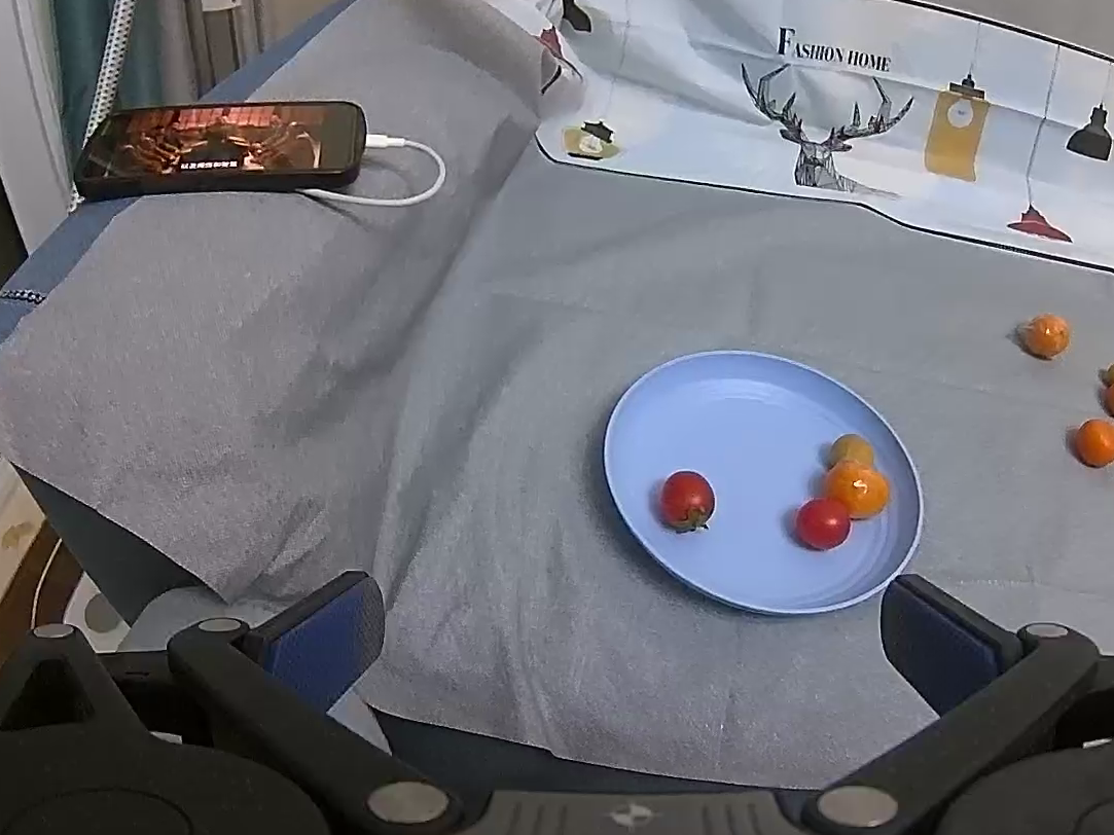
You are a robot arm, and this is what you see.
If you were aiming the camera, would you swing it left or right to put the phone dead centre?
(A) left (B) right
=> (A) left
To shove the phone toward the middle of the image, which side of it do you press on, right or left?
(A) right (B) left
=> (B) left
